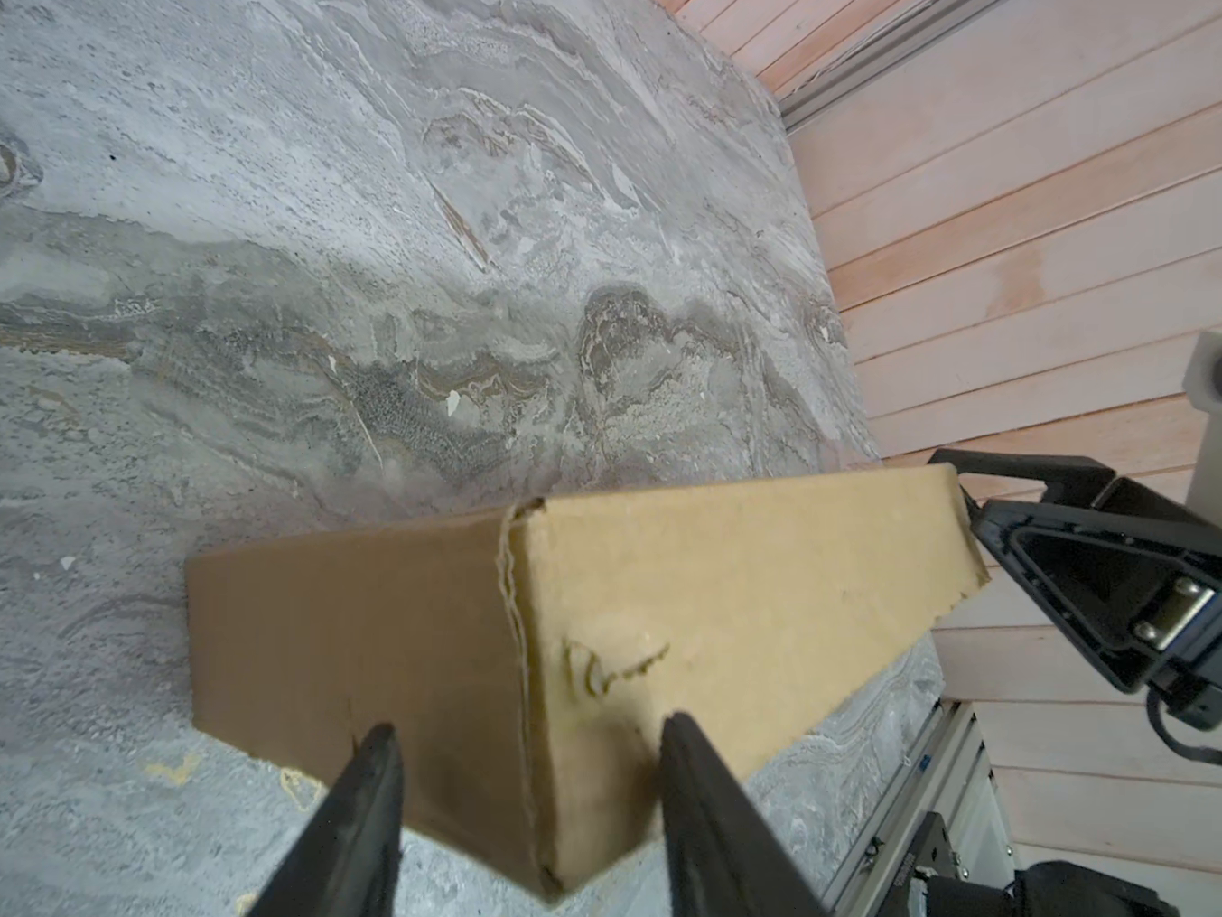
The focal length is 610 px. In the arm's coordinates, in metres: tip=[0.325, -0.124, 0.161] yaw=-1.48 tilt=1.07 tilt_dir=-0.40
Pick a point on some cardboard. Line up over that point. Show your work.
Cardboard: pixel (521, 630)
Where the gripper would land: (525, 756)
Error right in the picture ≈ -0.004 m
Error up in the picture ≈ 0.017 m
Picture right, in the arm's axes = (cos(yaw), sin(yaw)) = (cos(-1.48), sin(-1.48)) = (0.091, -0.996)
Picture up, in the arm's axes = (-sin(yaw), cos(yaw)) = (0.996, 0.091)
Move = error right * picture right + error up * picture up = -0.004 * (0.091, -0.996) + 0.017 * (0.996, 0.091) = (0.017, 0.006) m
Goal = tip + move = (0.325, -0.124) + (0.017, 0.006) = (0.342, -0.118) m
Distance to move = sqrt(0.017^2 + 0.006^2) = 0.018 m
Lined up to begin with (within 0.02 m)? 0.018 < 0.02, so yes
